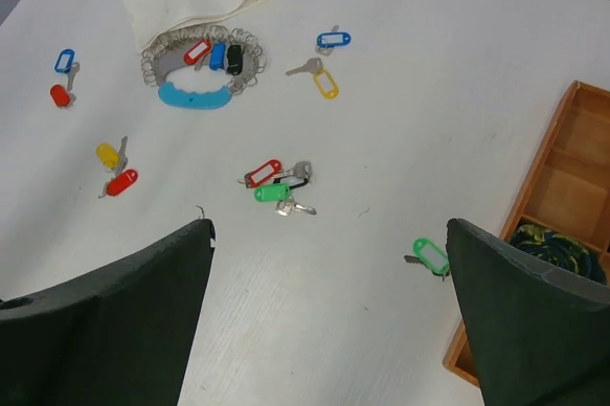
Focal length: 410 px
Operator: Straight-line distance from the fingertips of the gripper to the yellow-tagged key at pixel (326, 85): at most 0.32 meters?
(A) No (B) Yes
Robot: A
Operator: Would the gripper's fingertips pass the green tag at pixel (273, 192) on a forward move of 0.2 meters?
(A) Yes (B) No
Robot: B
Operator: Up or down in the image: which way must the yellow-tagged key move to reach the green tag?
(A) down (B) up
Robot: A
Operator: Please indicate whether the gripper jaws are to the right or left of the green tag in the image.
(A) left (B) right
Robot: B
